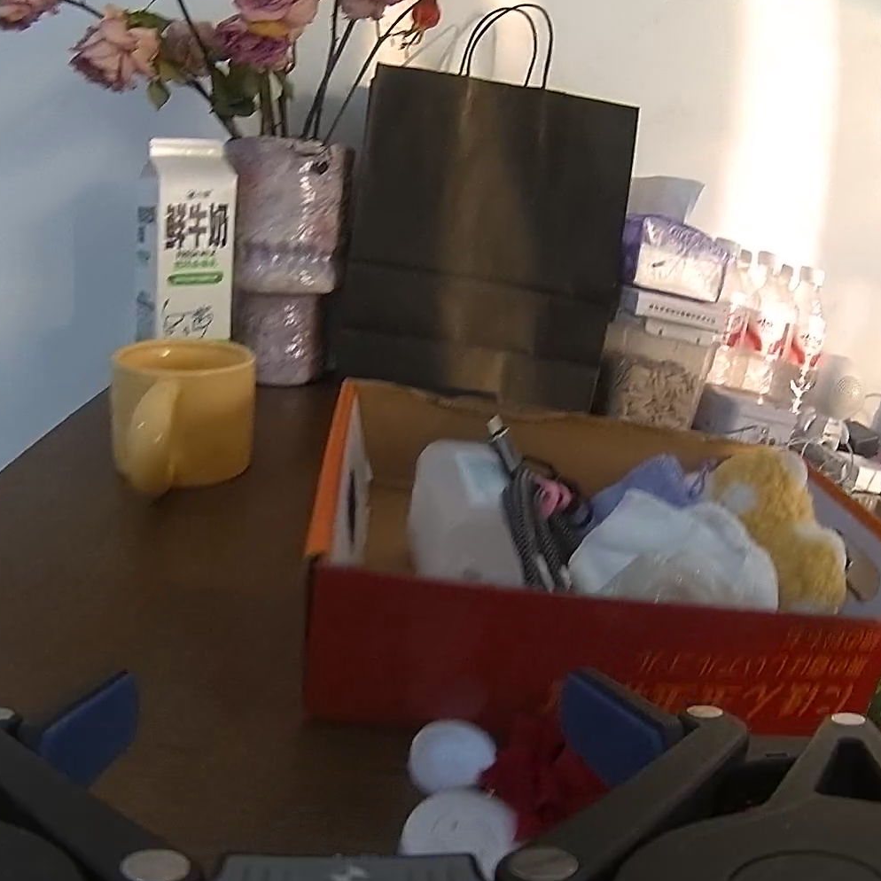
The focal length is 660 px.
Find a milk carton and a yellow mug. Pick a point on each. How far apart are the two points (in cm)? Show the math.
Milk carton: at (185, 185), depth ≈ 50.6 cm
Yellow mug: at (180, 397), depth ≈ 38.2 cm
Difference across the image ≈ 21.4 cm
Depth difference = 50.6 − 38.2 = 12.4 cm
Distance = √(difference across the image² + depth difference²) = √(21.4² + 12.4²) = 24.7 cm
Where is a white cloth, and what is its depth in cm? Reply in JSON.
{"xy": [653, 533], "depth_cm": 29.2}
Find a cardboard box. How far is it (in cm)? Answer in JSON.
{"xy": [401, 649], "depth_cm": 22.0}
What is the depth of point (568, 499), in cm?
32.2
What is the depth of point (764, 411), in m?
0.60
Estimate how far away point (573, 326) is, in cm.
59.7
